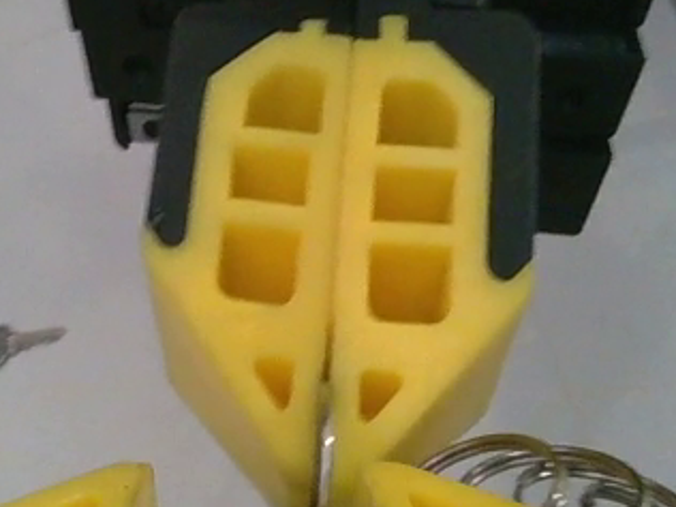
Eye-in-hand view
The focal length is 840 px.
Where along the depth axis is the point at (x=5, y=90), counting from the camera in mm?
Around 536 millimeters.
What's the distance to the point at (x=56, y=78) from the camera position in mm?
Around 525 millimeters.
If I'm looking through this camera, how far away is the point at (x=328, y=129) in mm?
Around 114 millimeters.
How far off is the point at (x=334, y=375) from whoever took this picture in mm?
Around 103 millimeters.
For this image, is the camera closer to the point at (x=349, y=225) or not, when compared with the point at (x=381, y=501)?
No.
